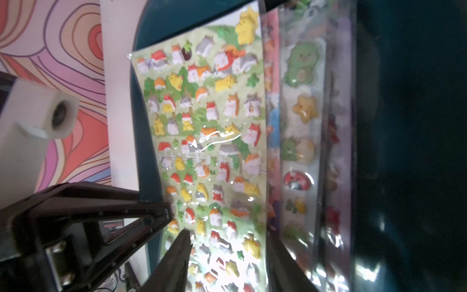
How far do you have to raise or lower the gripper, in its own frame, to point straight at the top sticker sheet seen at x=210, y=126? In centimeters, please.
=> up: 4.8
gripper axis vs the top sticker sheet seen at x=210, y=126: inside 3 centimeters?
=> No
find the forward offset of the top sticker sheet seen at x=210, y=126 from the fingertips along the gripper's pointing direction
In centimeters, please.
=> 4.4
